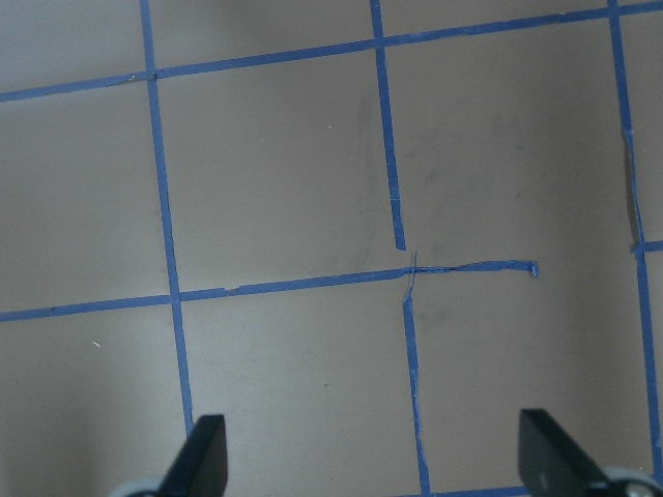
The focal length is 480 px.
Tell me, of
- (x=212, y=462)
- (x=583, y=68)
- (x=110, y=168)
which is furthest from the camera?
(x=110, y=168)

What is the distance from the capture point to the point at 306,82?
500 mm

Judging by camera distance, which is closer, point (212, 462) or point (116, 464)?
point (212, 462)

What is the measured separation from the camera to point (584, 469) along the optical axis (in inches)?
4.37

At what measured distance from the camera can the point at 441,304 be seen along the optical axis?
49.8 cm

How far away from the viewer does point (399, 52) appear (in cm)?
49.3

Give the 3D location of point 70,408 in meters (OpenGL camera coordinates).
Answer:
(-0.288, -0.174, -0.526)

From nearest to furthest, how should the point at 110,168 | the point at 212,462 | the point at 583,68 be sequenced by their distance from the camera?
1. the point at 212,462
2. the point at 583,68
3. the point at 110,168

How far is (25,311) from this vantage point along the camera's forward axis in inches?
20.71

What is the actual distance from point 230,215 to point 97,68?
213 mm

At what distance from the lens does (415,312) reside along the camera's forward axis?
50.0 centimetres

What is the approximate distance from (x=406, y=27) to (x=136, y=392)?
0.481 metres

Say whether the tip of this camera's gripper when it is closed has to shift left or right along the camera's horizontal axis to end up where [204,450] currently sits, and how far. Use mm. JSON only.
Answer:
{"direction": "left", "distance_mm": 45}

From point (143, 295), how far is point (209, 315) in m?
0.075

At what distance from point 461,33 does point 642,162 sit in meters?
0.224

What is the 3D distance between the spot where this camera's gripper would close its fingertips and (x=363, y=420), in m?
0.368

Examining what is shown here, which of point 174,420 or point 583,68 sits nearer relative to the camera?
point 583,68

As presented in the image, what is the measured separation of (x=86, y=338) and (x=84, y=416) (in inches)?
3.43

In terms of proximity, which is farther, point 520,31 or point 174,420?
point 174,420

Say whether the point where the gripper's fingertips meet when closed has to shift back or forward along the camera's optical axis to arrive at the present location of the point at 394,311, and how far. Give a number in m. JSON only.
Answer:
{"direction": "forward", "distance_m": 0.341}

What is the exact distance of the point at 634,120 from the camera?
48.0cm

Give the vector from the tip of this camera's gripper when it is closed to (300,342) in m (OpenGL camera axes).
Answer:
(-0.046, -0.040, -0.348)

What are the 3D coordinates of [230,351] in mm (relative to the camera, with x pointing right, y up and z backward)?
(-109, -108, -514)

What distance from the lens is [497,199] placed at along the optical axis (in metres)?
0.491

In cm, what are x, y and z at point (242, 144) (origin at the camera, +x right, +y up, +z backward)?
(-9.5, 11.1, -50.6)

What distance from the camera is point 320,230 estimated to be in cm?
50.4

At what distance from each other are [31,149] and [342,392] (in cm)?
42.6
